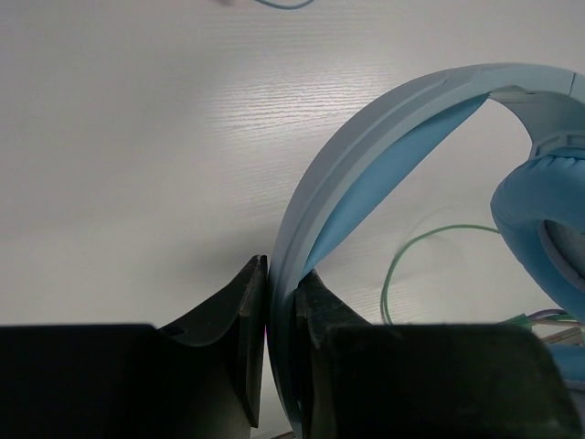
Pixel <569, 116> or pixel <390, 275>, farther from camera? Pixel <390, 275>.
Not the pixel distance, the real one: how far is pixel <312, 54> from pixel <259, 287>? Measure in millimeters. Roughly 287 millimetres in a straight line.
Pixel <259, 287> vs pixel <312, 54>: is the first one farther from the camera? no
how far is pixel <569, 116> from pixel <99, 80> in real life
Measure in millimeters. Close to 315 millimetres.
Pixel <155, 145>: less than 200 millimetres from camera? no
Depth estimate for pixel <99, 80>, please. Measure in millimeters. Roughly 289 millimetres from the viewpoint.
Next, the distance between pixel <390, 275> and pixel <155, 145>. Measure in millimeters. Estimated: 251 millimetres.
